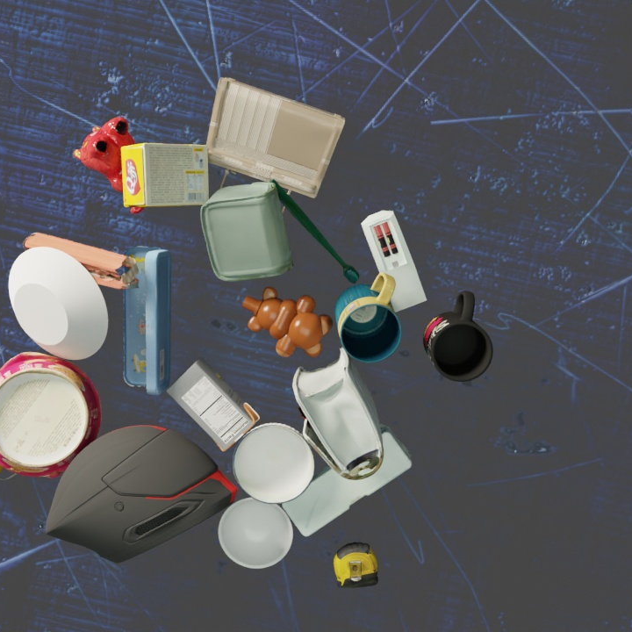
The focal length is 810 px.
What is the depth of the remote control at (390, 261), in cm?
114.3
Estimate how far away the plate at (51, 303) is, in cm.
113.9
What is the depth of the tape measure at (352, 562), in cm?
120.8
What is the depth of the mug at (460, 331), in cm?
111.6
